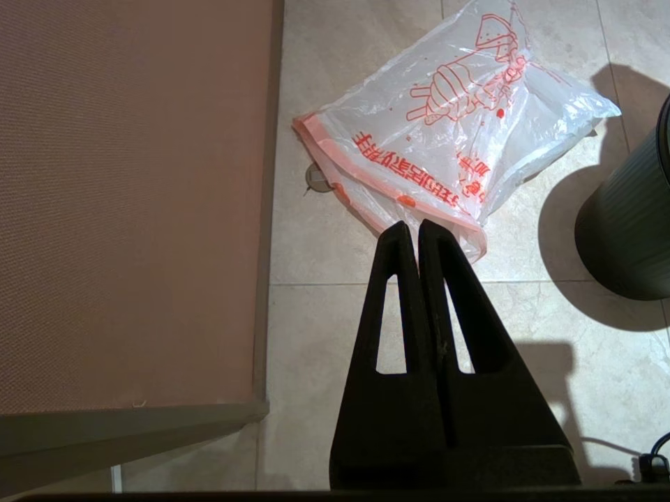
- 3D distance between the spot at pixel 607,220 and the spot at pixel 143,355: 57.8 centimeters
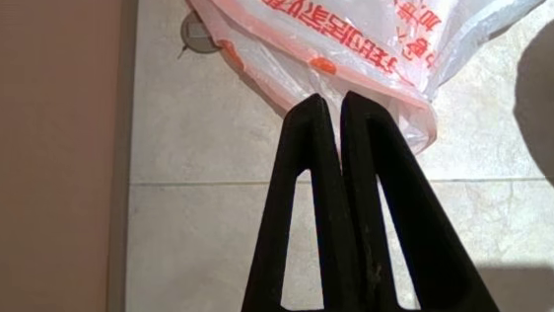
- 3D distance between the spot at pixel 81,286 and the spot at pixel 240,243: 19.2 centimeters
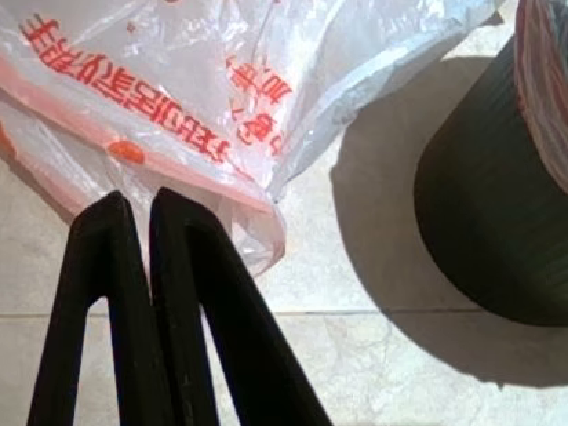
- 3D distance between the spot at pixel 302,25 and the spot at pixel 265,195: 16.3 centimeters
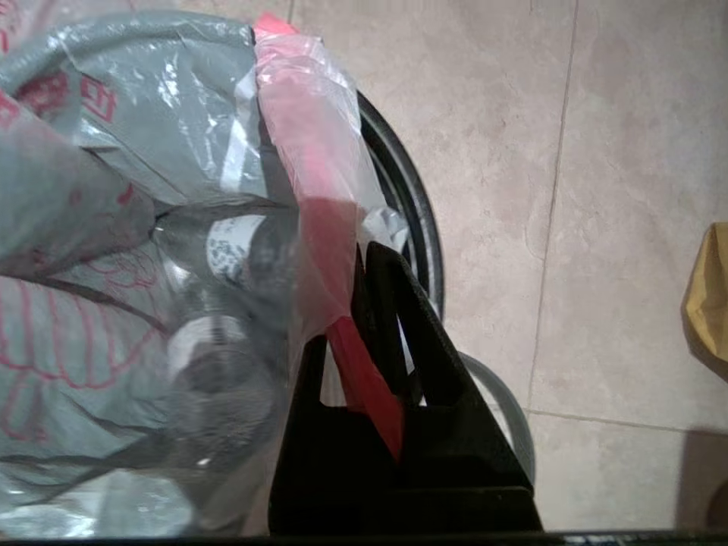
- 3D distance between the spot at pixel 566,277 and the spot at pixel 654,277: 9.8 centimeters
